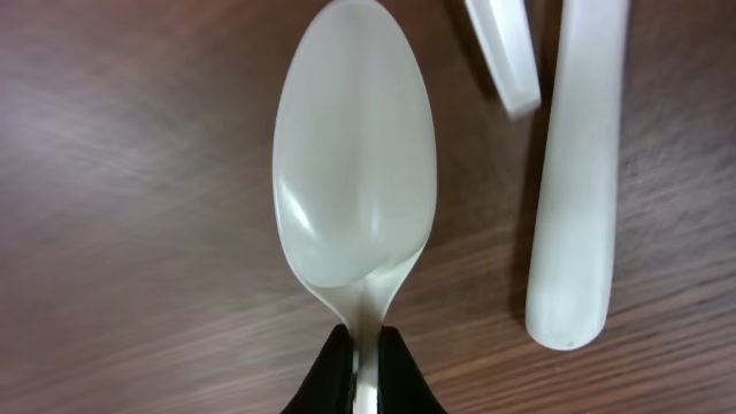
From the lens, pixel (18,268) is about 11.9 centimeters away.
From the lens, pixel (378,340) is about 8.3 centimeters away.
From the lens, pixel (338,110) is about 9.0 centimeters away.
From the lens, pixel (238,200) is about 10.6 centimeters away.
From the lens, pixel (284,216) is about 10.3 centimeters away.
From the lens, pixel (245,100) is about 9.4 centimeters away.
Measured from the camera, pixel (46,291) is 12.2 centimeters away.
